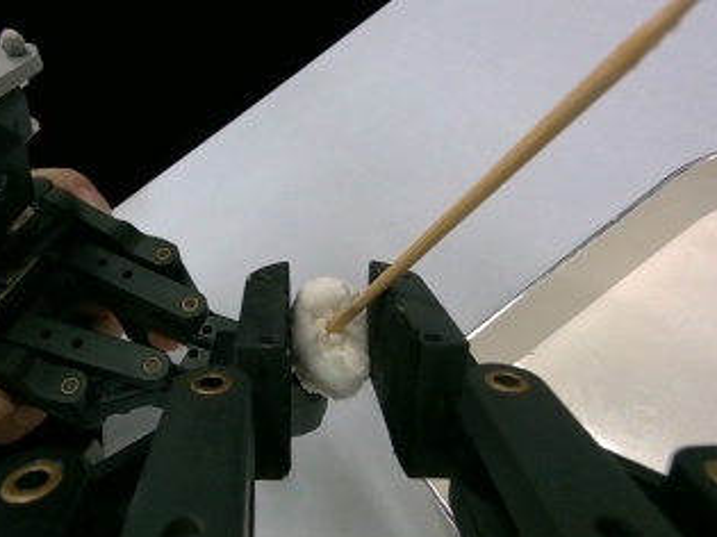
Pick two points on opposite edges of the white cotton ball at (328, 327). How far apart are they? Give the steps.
Real size ≈ 2.2 cm
Edge pixels: (325, 278), (333, 396)
Size in the image = √((333 − 325)² + (396 − 278)²) = 118 px
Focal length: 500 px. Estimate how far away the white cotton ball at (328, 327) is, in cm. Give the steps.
Distance from the camera = focal length × real size / size in the image = 500 × 2.2 / 118 = 9.3 cm
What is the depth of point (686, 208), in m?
0.161
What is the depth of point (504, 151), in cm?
23.7
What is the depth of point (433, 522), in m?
0.146
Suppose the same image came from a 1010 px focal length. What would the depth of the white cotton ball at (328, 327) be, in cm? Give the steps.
Distance from the camera = focal length × real size / size in the image = 1010 × 2.2 / 118 = 18.8 cm
